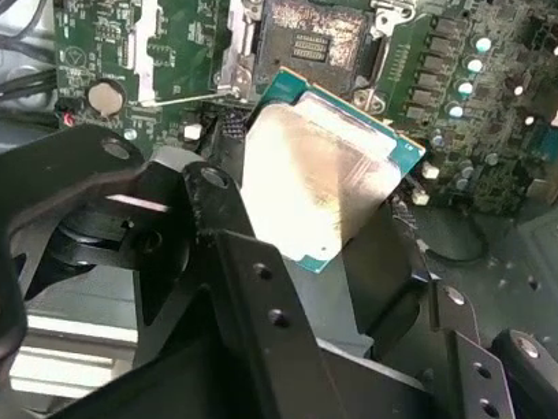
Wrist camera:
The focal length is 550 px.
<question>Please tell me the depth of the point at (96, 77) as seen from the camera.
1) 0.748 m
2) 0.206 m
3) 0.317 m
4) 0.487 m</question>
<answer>3</answer>
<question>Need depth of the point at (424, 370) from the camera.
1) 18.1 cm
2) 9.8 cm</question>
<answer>2</answer>
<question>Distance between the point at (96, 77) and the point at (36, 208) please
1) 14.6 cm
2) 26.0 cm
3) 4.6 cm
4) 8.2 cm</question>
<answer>2</answer>
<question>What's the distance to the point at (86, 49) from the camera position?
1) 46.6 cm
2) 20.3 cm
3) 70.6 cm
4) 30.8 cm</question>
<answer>4</answer>
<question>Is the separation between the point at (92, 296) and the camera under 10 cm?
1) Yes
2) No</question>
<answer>2</answer>
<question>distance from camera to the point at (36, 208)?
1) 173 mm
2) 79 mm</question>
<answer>2</answer>
